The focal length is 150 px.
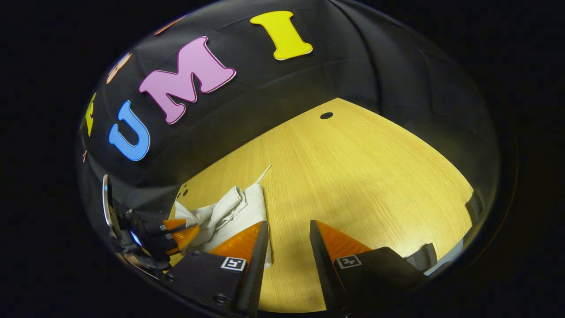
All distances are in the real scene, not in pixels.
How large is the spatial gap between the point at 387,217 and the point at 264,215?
26.3 centimetres

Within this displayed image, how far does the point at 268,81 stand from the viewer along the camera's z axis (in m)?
0.487

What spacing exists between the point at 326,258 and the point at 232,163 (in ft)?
2.059

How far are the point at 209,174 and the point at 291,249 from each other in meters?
0.637

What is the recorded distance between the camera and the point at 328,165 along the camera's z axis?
35.2 centimetres

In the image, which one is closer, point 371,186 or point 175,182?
point 371,186

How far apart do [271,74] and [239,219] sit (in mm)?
587

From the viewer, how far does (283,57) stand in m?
0.413

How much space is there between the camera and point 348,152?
13.65 inches

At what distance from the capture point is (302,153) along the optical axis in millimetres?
439

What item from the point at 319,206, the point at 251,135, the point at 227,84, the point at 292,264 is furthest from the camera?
the point at 251,135

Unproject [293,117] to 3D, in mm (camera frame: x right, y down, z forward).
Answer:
(52, -254, 673)

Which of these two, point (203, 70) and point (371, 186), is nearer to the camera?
point (371, 186)

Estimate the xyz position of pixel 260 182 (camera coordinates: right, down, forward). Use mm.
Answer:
(-72, 70, 439)

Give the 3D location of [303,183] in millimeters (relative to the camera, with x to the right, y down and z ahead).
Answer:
(51, 61, 347)

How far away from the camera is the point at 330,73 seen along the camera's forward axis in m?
0.512

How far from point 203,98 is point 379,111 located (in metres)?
0.802

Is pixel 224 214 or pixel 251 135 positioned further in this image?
pixel 251 135

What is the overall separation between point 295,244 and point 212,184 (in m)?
0.501

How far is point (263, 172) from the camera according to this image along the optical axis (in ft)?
1.542

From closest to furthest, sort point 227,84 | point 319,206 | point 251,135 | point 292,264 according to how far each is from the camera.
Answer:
1. point 292,264
2. point 319,206
3. point 227,84
4. point 251,135

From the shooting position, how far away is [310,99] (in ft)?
1.997

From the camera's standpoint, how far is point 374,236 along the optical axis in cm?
17.1
